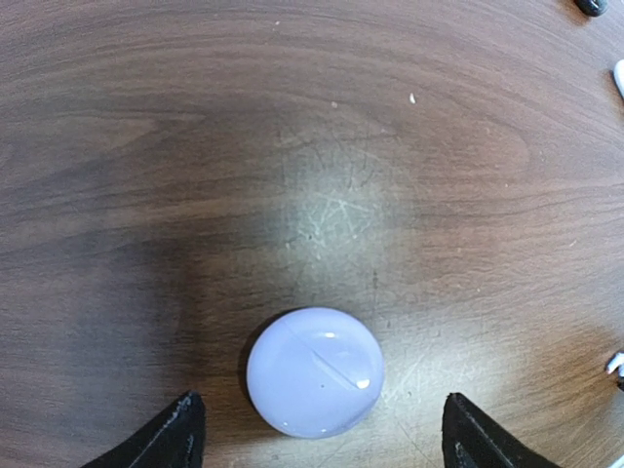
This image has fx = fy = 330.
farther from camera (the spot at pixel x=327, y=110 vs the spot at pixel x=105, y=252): The spot at pixel x=327, y=110.
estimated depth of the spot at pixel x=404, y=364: 131 millimetres.
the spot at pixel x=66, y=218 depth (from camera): 105 millimetres.
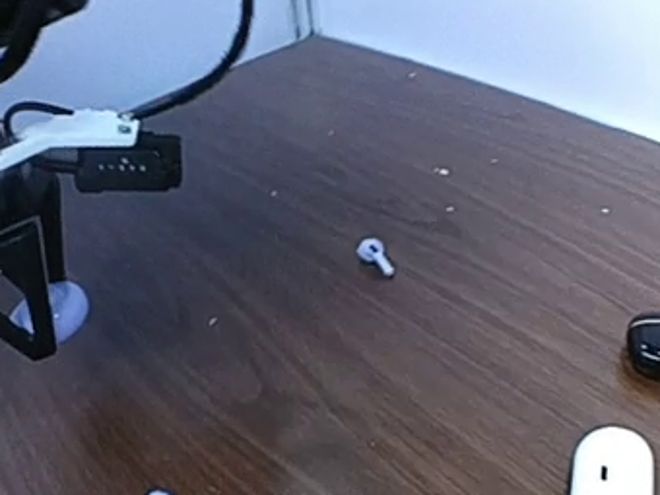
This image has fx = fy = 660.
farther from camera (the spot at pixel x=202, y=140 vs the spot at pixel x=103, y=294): The spot at pixel x=202, y=140.
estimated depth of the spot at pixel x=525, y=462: 315 millimetres.
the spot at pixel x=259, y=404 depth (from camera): 363 millimetres.
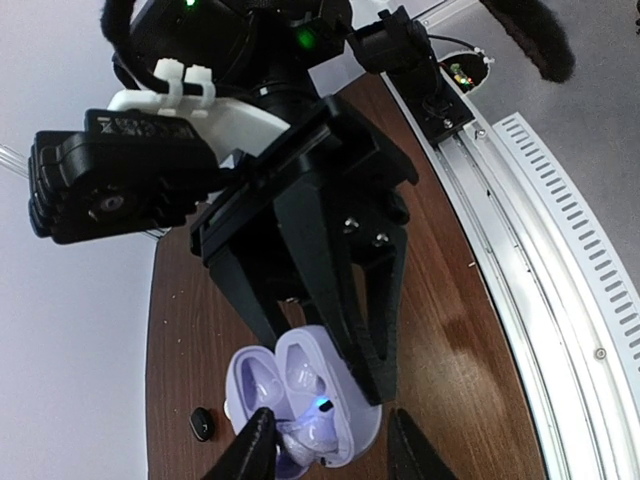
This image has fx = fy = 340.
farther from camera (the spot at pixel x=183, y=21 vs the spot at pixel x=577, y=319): The spot at pixel x=577, y=319.
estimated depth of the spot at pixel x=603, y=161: 256 millimetres.
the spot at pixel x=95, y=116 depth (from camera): 66 millimetres.
